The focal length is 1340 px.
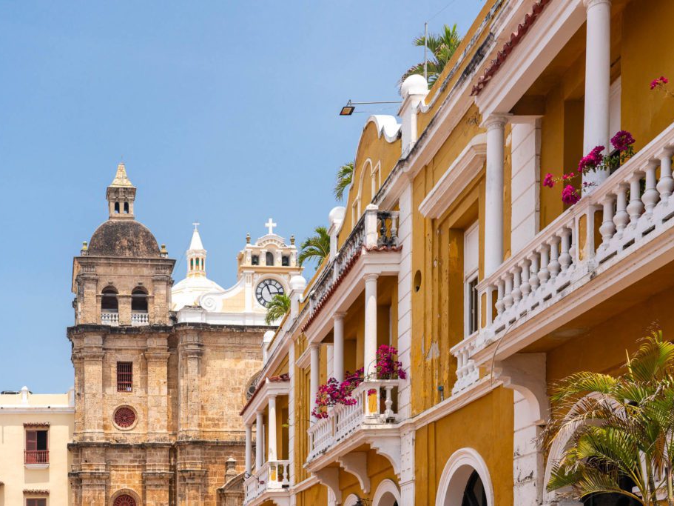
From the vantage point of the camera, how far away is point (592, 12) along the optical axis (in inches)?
417

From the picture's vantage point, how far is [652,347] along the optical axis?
832 cm

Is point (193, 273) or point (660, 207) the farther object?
point (193, 273)

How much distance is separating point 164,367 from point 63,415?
5164 millimetres

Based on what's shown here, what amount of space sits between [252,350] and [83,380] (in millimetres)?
8054

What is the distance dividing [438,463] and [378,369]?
2261 millimetres

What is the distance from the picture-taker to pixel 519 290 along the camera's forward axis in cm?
1160

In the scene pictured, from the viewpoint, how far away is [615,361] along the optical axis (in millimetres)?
10875

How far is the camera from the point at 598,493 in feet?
38.2

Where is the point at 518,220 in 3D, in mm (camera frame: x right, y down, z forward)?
(1870, -336, 13769)

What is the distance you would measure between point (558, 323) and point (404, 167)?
27.4ft

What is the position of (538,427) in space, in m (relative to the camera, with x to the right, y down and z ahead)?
(1.91, 1.65, 12.67)

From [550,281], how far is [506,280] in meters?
1.35

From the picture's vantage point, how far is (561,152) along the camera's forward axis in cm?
1287

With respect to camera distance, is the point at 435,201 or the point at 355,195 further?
the point at 355,195

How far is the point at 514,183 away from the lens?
14.1m

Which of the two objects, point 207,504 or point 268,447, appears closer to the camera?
point 268,447

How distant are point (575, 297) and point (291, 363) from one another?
21.8 meters

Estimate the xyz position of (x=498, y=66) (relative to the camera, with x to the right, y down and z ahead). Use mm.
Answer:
(1499, -1732, 12404)

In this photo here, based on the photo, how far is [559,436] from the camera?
1162 cm

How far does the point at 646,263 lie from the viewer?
352 inches

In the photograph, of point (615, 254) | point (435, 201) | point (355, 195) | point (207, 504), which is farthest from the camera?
point (207, 504)

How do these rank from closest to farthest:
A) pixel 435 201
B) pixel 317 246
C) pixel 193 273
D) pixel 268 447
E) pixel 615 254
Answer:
pixel 615 254
pixel 435 201
pixel 268 447
pixel 317 246
pixel 193 273
